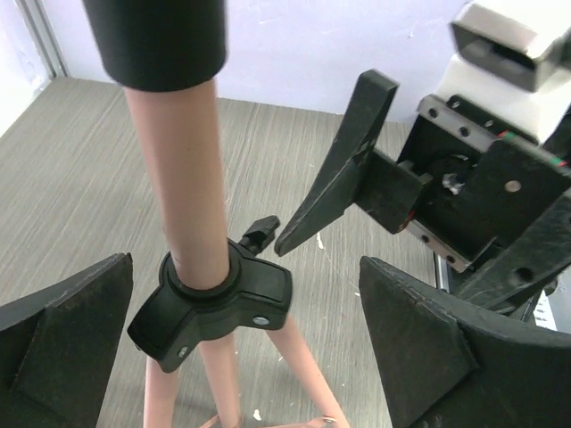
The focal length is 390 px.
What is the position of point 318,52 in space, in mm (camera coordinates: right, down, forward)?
(53, -271, 652)

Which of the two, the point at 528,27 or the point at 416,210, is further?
the point at 416,210

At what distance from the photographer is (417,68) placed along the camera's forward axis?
0.66 m

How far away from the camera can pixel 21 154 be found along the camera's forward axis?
0.58m

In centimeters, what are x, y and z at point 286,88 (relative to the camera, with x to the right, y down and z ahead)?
(0.1, -22.9, 70.8)

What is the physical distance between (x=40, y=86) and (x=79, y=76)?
0.267 feet

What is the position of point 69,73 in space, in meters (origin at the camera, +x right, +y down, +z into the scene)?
(-0.441, -0.287, 0.747)

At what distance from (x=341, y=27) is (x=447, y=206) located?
470 mm

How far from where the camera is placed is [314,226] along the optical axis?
0.840ft

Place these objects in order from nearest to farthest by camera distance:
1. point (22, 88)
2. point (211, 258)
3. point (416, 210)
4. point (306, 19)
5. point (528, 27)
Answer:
point (211, 258)
point (528, 27)
point (416, 210)
point (306, 19)
point (22, 88)

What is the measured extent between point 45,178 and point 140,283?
0.817ft

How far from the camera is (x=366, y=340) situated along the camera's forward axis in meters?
0.45

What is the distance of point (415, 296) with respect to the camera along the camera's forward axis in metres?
0.10

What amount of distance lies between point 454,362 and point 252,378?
36.5cm

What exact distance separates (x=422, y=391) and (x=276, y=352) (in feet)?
1.16

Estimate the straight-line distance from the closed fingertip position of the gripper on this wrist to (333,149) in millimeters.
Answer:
115

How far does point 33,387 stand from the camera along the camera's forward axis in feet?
0.25

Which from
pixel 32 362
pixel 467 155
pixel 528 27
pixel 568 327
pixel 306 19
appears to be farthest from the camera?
pixel 306 19

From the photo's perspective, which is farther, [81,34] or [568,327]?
[81,34]

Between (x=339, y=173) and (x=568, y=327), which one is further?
(x=568, y=327)

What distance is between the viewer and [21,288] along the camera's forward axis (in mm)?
446

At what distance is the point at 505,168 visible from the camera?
0.656ft

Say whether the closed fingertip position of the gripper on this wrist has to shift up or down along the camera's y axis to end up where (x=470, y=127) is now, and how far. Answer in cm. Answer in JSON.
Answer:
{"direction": "up", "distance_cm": 6.3}

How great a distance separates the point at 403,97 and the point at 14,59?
691mm

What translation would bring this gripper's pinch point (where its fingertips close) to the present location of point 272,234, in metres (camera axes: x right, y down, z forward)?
(0.010, -0.010, 0.017)

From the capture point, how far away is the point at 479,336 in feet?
0.25

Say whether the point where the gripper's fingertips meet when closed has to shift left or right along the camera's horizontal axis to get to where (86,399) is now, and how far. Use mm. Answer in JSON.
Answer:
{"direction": "left", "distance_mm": 41}
